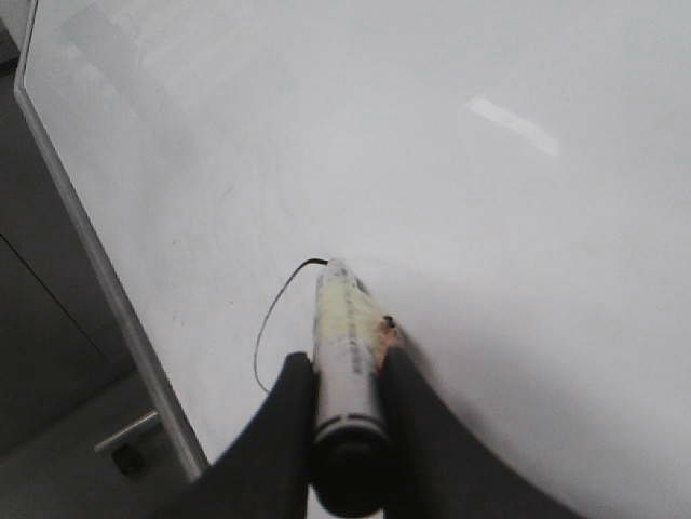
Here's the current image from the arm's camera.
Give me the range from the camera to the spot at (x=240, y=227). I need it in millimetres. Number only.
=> 253
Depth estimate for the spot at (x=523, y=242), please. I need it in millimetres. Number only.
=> 156
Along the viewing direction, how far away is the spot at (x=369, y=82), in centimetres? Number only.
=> 20.2
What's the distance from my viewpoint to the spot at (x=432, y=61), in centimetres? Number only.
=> 18.7
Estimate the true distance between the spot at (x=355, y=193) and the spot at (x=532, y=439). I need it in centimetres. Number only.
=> 10.3
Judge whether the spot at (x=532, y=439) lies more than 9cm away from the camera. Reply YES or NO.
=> YES
